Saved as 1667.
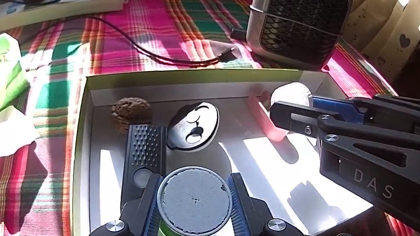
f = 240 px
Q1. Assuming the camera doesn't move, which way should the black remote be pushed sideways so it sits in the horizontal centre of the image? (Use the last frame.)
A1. right

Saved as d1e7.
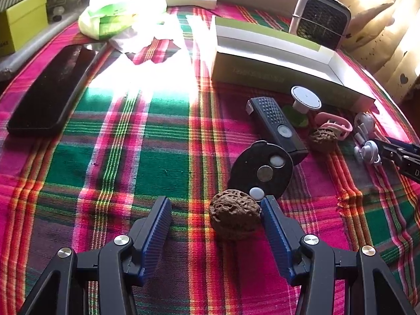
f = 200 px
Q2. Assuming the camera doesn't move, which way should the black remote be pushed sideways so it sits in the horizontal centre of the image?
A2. left

